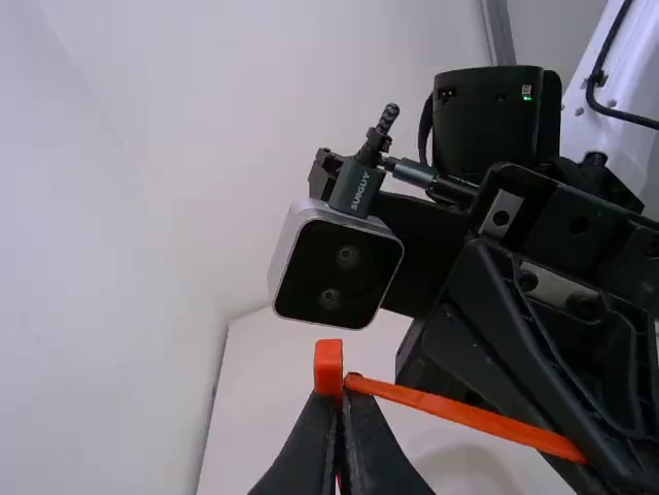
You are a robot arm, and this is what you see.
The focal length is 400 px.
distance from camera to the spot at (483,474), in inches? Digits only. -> 17.7
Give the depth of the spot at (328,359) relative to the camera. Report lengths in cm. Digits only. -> 7.9
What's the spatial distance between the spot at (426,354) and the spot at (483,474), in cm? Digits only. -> 39.4
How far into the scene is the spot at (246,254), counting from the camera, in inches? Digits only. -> 37.5
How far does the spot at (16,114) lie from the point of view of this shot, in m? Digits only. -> 0.569
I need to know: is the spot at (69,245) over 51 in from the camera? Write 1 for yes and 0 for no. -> 0
